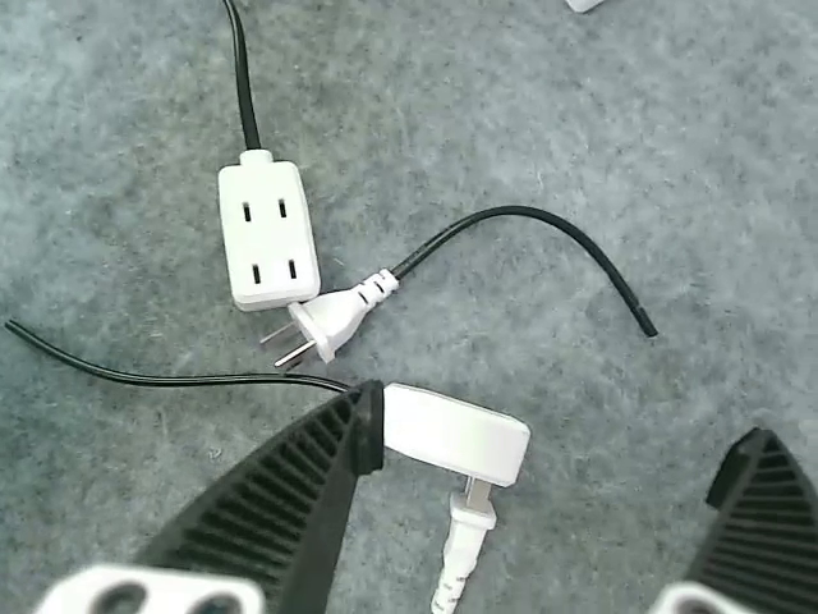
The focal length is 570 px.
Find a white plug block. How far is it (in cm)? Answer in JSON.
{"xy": [262, 201], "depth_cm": 20.0}
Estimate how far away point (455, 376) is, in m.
0.215
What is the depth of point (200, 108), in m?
0.226
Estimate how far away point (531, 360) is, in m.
0.217
